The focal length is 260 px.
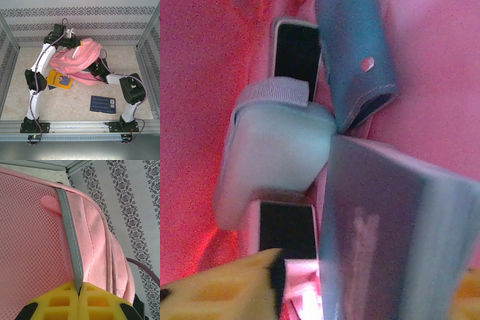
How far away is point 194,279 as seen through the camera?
2.83 inches

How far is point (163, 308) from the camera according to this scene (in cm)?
6.0

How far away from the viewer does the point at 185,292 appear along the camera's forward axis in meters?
0.066

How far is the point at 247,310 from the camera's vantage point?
0.063 meters

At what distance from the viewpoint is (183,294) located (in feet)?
0.215
